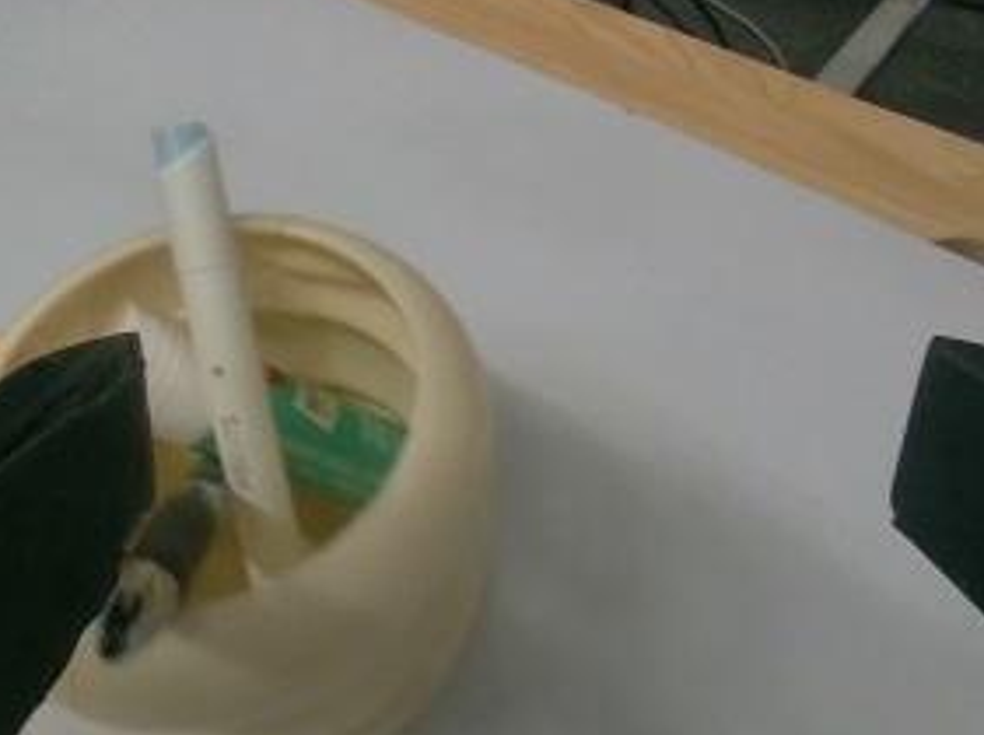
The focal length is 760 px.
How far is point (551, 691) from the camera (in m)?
0.193
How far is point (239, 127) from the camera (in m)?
0.329
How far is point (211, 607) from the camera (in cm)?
11.2
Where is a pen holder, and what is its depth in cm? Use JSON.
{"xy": [313, 656], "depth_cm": 11.6}
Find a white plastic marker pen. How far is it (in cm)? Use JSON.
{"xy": [201, 225], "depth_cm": 14.1}
